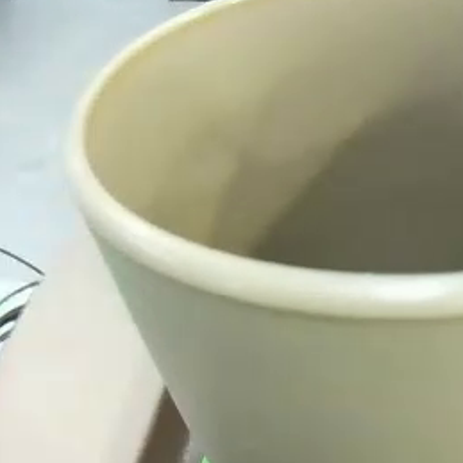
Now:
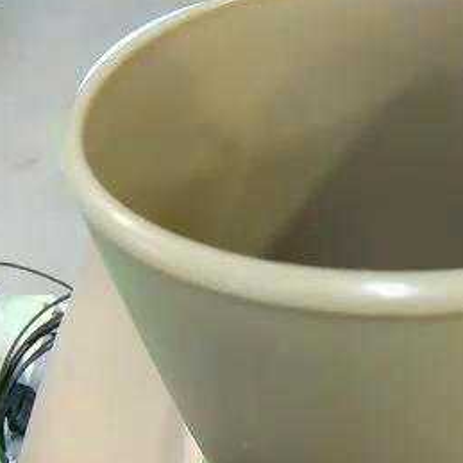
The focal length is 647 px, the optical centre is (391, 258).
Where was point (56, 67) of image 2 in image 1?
[77, 75]
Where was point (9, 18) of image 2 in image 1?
[39, 21]
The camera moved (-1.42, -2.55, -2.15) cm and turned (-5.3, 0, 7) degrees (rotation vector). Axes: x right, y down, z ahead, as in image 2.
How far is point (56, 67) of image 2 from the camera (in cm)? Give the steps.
Same point in image 1: (77, 75)
Lens distortion: too large to triangulate
Depth by eye ≈ 257.6 cm
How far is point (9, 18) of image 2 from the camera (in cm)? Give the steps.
Same point in image 1: (39, 21)
Lens distortion: too large to triangulate
Depth by eye ≈ 302.0 cm
